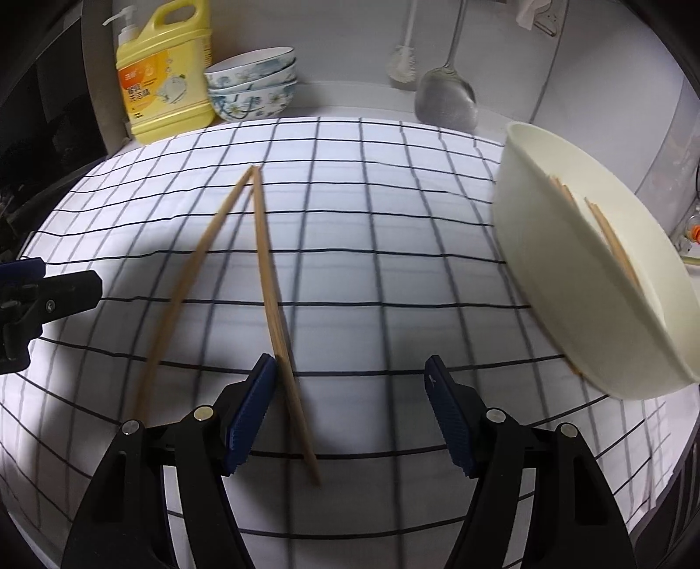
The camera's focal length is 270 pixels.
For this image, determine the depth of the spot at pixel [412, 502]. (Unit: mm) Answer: 91mm
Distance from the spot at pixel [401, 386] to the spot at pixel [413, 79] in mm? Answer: 418mm
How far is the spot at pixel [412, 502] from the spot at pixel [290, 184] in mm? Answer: 229mm
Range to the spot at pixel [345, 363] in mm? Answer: 127mm
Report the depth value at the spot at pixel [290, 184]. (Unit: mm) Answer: 204mm
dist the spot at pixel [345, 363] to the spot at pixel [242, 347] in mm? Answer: 53mm
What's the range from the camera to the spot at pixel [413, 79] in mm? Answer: 299mm
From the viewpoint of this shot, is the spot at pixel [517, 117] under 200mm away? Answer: No
